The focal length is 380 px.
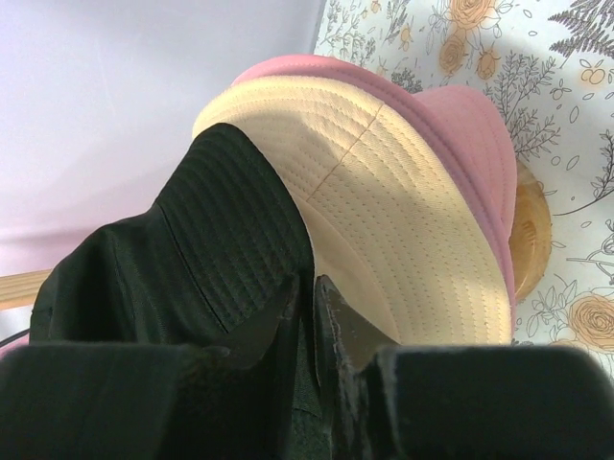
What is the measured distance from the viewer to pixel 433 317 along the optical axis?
6.25 inches

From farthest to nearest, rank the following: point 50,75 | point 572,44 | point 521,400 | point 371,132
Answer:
point 50,75 > point 572,44 > point 371,132 > point 521,400

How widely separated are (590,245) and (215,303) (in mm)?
251

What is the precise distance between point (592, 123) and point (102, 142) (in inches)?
22.20

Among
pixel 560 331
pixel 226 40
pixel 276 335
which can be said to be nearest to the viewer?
pixel 276 335

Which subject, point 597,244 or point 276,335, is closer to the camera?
point 276,335

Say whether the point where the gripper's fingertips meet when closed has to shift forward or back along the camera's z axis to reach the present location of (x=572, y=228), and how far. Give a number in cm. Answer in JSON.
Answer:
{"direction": "forward", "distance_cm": 11.1}

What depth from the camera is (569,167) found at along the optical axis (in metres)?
0.257

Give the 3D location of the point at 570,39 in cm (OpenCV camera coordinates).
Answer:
(17.2, -12.9, 24.5)

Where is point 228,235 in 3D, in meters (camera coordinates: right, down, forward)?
(-0.033, 0.000, 0.153)

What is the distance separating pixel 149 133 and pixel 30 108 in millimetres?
143

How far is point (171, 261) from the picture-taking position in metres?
0.158

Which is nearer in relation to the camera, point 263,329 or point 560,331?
point 263,329

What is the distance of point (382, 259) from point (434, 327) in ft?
0.122

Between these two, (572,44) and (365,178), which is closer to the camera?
(365,178)

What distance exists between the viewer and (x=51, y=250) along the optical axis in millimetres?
618

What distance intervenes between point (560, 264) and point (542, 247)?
18mm

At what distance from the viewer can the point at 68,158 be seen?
0.526 metres

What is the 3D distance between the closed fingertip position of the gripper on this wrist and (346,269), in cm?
1.8

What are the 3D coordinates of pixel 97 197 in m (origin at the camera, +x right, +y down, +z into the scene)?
(-0.337, -0.058, 0.590)

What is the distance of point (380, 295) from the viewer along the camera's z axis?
158 millimetres

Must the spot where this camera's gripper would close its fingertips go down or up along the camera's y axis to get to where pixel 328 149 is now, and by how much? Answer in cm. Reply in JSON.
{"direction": "up", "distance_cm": 5.3}

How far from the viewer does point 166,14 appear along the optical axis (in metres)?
0.454

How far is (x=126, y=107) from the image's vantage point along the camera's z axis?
51.2 cm

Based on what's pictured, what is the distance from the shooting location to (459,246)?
0.150 meters

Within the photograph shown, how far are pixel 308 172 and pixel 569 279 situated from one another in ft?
0.741

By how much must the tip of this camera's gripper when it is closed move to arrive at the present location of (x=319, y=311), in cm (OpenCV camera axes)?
(0.3, 0.4, -4.1)
